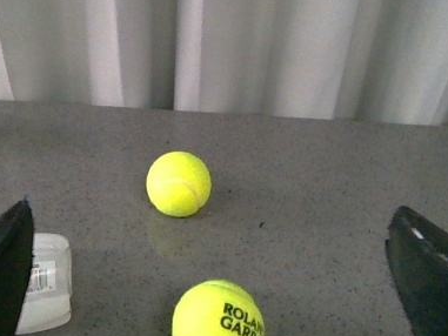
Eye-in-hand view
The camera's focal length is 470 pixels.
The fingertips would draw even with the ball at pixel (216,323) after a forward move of 128 mm.
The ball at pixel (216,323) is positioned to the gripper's right.
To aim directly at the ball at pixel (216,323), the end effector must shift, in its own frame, down.
